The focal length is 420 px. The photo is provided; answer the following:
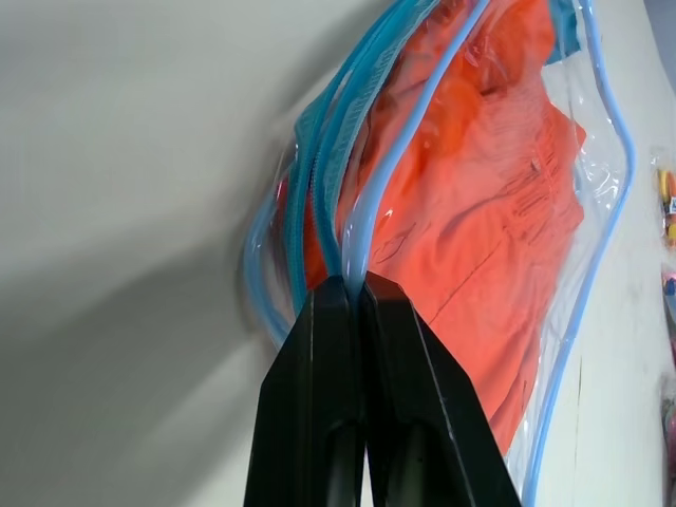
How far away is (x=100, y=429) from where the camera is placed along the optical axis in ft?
0.303

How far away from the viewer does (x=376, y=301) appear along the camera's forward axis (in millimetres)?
77

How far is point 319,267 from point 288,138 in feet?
0.172

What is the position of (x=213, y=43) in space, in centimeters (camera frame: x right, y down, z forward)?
(-3.4, -6.3, 12.2)

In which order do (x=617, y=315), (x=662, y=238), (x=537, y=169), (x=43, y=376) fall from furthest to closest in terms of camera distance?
(x=662, y=238)
(x=617, y=315)
(x=537, y=169)
(x=43, y=376)

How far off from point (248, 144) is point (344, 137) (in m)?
0.032

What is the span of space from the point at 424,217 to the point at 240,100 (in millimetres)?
70

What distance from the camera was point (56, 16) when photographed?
9.5cm

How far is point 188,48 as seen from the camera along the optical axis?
0.382 feet

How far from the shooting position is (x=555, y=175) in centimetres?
21.4

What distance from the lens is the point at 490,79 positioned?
17.3 cm

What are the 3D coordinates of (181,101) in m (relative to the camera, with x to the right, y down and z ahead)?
(-0.041, -0.042, 0.114)

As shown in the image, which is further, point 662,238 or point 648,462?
point 662,238

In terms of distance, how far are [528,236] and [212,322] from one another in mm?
150

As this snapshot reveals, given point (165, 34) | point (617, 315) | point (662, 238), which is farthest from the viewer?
point (662, 238)

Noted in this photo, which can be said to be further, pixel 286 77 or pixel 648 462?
pixel 648 462

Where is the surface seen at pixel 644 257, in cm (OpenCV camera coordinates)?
(36.7, 0.1, 47.9)

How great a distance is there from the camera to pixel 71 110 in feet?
0.312

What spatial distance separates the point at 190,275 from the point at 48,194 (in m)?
0.037

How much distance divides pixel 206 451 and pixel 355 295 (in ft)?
0.199

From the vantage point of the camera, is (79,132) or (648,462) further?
(648,462)

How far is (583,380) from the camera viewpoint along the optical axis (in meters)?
0.294

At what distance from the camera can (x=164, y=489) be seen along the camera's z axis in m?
0.100
